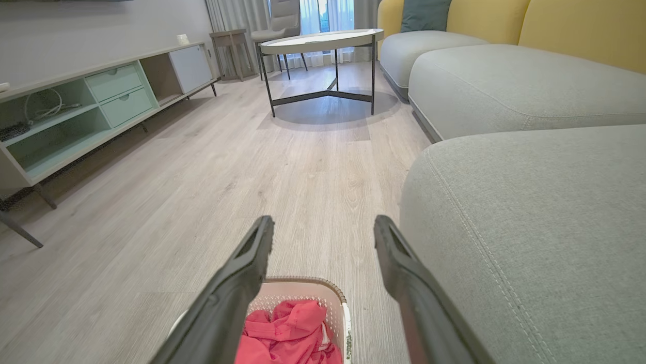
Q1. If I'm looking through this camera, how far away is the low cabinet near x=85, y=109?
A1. About 4.3 ft.

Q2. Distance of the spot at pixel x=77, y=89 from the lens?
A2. About 4.3 ft.

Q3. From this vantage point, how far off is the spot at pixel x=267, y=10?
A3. About 11.1 ft.

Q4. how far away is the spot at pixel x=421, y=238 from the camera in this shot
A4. About 1.5 ft.

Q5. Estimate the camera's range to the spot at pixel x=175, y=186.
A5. About 3.9 ft.

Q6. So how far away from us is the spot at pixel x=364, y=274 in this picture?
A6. About 2.2 ft.

